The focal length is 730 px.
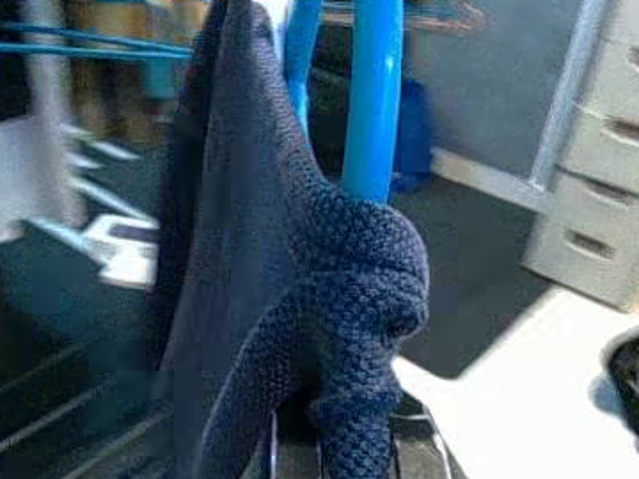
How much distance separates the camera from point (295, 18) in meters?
0.14

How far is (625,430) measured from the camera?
1319 millimetres

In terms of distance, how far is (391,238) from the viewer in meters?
0.08

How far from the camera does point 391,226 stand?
8.4 cm

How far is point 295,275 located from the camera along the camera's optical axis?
0.09 meters

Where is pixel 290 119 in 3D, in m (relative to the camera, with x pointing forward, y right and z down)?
(0.113, -0.005, -0.018)

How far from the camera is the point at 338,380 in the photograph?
0.260ft

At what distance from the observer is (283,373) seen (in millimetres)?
86

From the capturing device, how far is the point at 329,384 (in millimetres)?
81

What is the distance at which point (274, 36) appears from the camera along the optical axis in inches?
5.45

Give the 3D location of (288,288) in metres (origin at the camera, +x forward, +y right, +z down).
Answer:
(0.087, -0.004, 0.006)
